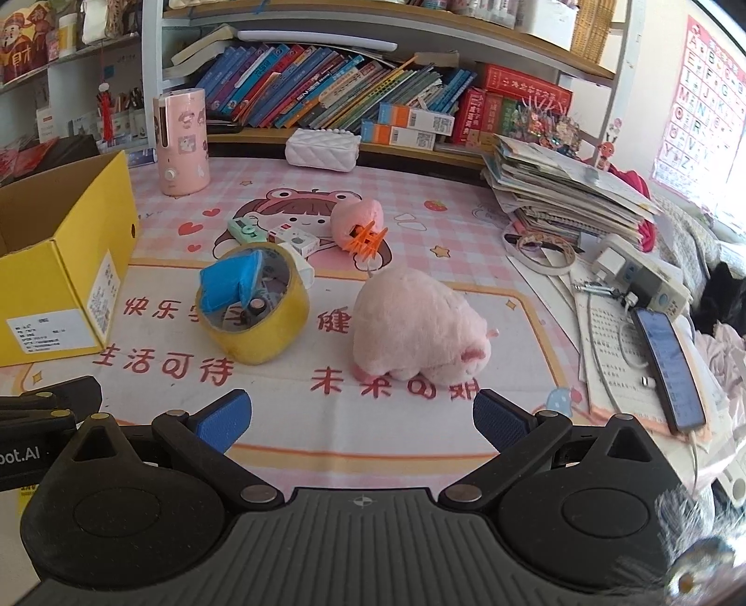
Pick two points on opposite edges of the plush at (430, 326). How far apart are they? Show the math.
True size ~ 10.0 cm
Edges: (352, 322), (487, 329)
Size in the image = sqrt((487 - 352)**2 + (329 - 322)**2) = 135 px
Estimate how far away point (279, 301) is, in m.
0.267
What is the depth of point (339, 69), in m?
0.576
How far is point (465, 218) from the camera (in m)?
0.510
